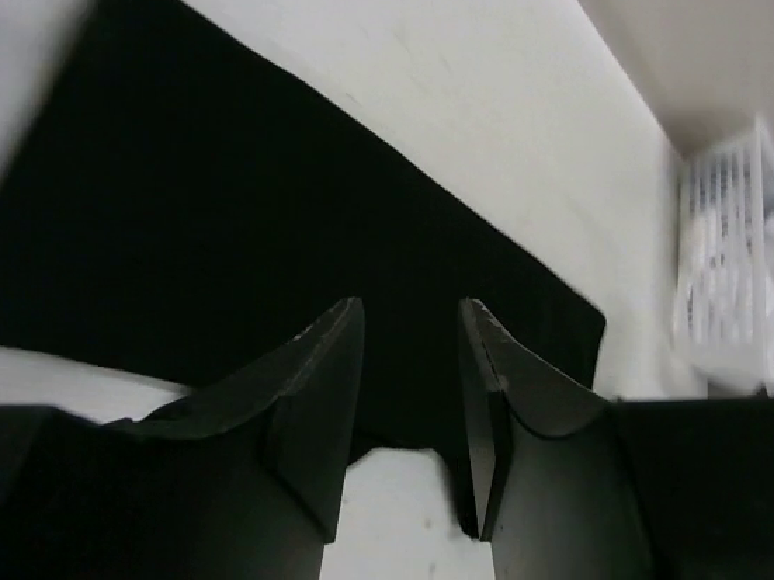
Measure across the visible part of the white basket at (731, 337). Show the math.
Real size ≈ 31.2 cm
Edges: (731, 140), (740, 387)
Size in the image = √((740 − 731)² + (387 − 140)²) = 247 px
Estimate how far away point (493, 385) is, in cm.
8.5
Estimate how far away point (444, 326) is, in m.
0.34
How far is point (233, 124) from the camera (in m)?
0.25
